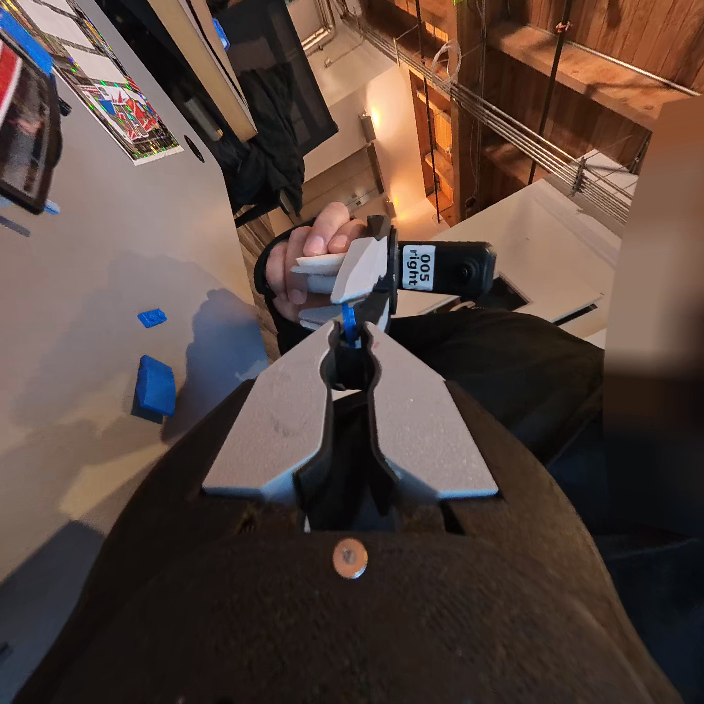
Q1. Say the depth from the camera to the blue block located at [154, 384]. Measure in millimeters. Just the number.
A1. 144

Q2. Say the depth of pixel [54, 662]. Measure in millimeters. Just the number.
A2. 42

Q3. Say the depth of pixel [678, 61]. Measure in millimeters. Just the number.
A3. 2079

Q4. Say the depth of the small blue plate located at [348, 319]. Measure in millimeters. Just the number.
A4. 139

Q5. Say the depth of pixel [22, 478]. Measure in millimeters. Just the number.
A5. 90

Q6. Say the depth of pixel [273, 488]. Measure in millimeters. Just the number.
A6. 65

